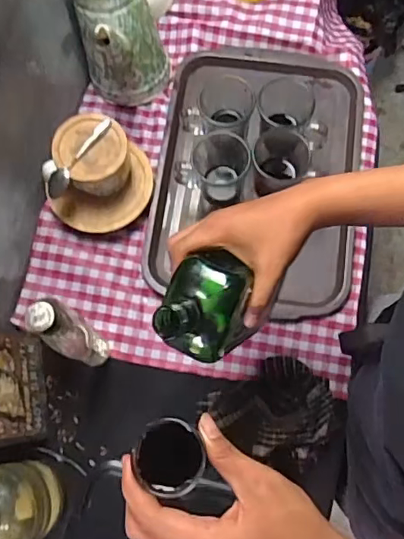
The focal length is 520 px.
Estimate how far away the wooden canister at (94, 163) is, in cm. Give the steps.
Edges: (91, 113), (91, 196)
Real size: about 11.7 cm
Size in pixels = 196 - 113 = 83 px
Depth = focal length * real size / size in pixels = 520 * 11.7 / 83 = 73.3 cm
